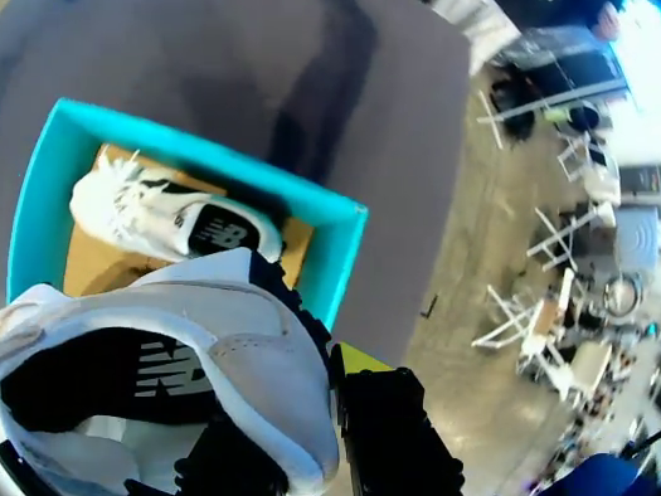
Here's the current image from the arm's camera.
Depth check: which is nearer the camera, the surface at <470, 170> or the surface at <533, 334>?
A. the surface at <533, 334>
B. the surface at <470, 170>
A
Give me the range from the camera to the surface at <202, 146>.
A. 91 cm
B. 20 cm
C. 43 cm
B
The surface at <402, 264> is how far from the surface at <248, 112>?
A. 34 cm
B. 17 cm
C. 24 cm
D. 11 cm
A
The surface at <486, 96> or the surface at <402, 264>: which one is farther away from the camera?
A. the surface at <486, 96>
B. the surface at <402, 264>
A
